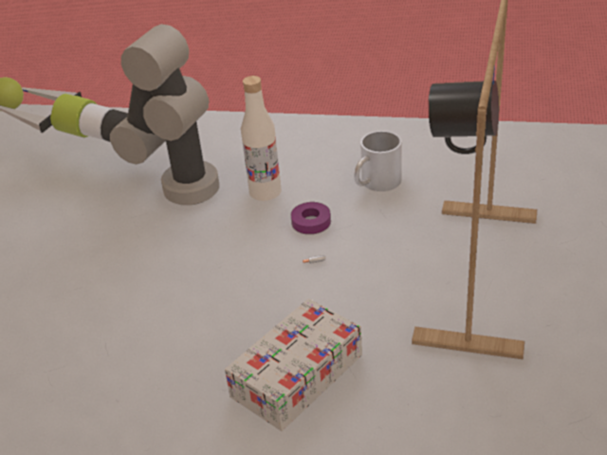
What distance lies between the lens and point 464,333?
1279 millimetres

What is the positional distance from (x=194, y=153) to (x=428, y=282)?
482mm

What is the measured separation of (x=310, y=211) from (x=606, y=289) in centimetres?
50.9

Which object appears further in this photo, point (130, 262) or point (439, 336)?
point (130, 262)

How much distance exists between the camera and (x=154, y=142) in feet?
5.233

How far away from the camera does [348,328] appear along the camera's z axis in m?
1.236

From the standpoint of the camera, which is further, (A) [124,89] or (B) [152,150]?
(A) [124,89]

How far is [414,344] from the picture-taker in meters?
1.281

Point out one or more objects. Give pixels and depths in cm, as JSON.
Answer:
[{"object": "bottle", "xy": [259, 144], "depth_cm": 151.8}, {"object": "mug", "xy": [379, 164], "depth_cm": 155.2}]

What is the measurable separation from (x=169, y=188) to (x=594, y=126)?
83.0 centimetres

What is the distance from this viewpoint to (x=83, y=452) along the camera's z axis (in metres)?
1.173

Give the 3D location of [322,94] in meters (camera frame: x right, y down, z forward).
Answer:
(0.074, -0.507, 3.324)

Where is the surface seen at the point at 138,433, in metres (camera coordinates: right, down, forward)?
(-0.224, 0.281, 1.191)

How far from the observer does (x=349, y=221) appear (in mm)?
1527

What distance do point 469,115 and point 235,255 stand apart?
482 mm

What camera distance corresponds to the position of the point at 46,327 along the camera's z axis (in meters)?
1.370

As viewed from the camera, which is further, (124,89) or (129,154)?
(124,89)

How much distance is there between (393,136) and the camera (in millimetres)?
1586
